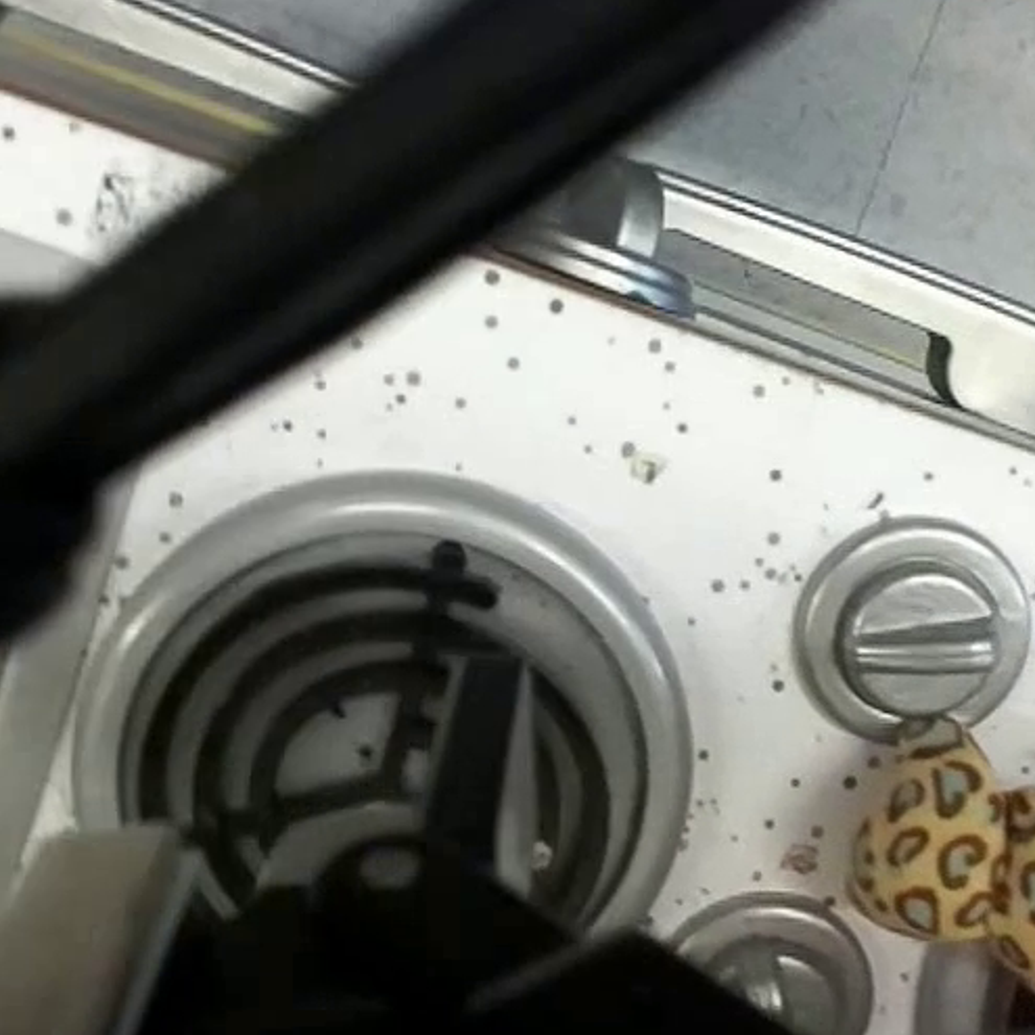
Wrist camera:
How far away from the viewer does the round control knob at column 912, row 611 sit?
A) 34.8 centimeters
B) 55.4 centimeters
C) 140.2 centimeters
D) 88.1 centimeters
A
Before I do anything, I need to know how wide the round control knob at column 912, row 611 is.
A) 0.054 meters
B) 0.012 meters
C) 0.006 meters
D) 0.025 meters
A
